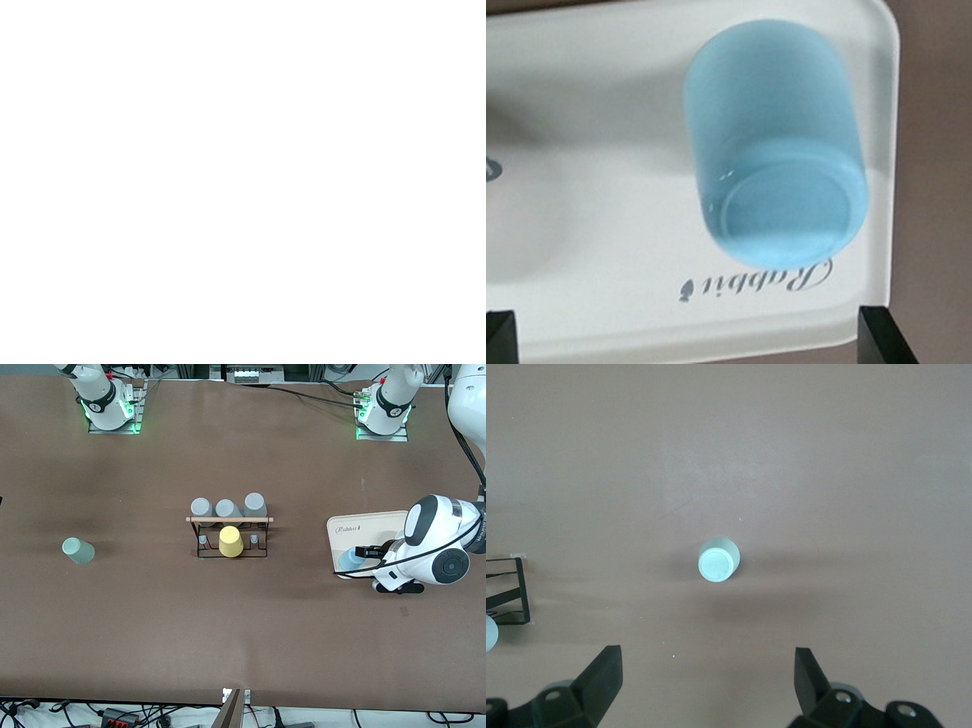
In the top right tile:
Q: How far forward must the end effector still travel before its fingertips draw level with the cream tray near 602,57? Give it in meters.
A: about 0.097 m
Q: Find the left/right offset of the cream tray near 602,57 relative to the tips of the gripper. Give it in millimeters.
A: left: 45 mm
